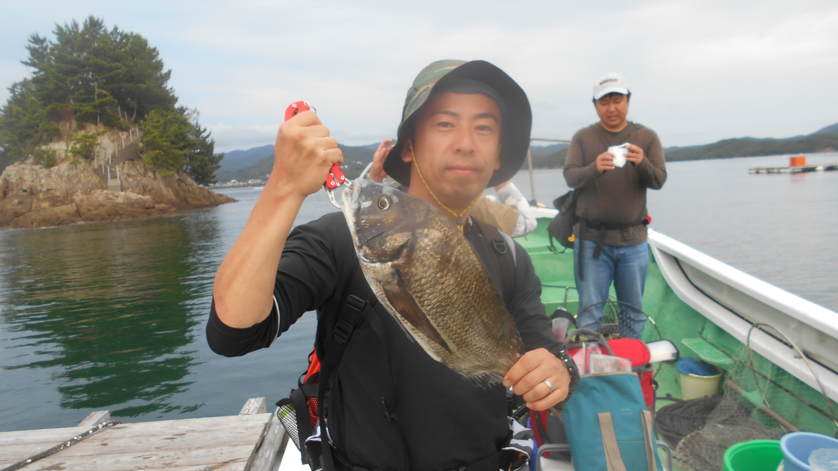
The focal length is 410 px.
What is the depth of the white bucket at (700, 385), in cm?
372.5
